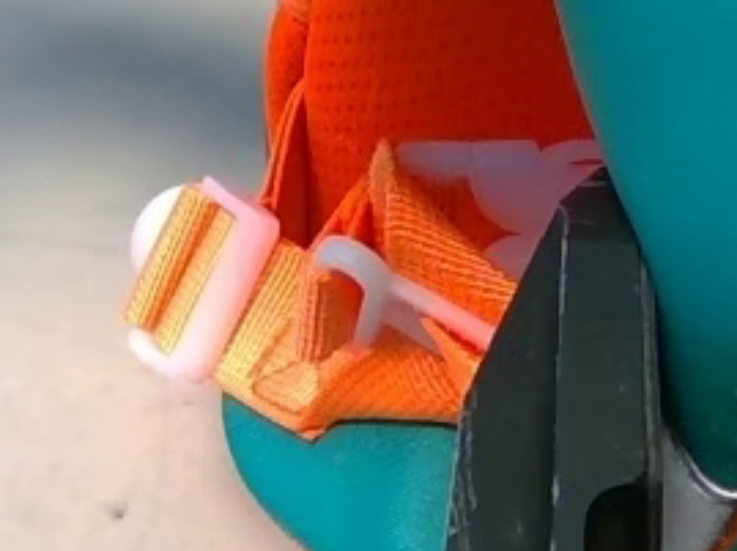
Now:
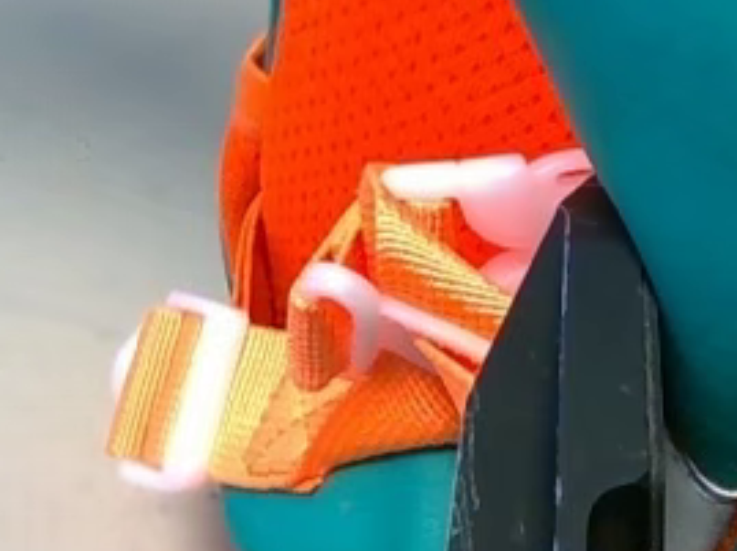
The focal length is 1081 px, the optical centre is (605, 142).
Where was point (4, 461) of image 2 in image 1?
[24, 374]
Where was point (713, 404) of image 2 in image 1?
on the gripper
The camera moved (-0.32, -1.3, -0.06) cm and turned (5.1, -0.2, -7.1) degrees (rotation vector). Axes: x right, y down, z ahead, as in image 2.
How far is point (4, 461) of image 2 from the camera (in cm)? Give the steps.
In image 1: (24, 374)
Lens distortion: too large to triangulate
Depth ≈ 22.0 cm
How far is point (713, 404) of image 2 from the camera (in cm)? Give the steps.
In image 1: it moves with the camera, so can't triangulate
Depth ≈ 10.5 cm
